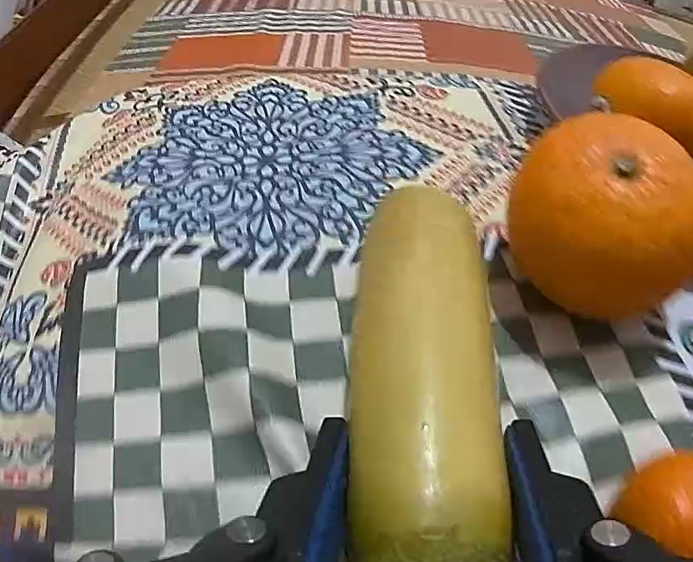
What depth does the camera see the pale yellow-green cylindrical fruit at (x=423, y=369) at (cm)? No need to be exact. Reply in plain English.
Measured from the camera, the pale yellow-green cylindrical fruit at (x=423, y=369) is 11 cm away.
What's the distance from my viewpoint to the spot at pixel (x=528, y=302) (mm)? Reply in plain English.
The spot at pixel (x=528, y=302) has a depth from the camera of 163 mm.
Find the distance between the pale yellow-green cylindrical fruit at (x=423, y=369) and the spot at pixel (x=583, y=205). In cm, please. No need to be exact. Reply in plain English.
Measured in 3D, the distance from the pale yellow-green cylindrical fruit at (x=423, y=369) to the spot at pixel (x=583, y=205) is 6 cm.
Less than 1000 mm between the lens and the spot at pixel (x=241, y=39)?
yes
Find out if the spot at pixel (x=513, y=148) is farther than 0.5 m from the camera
no
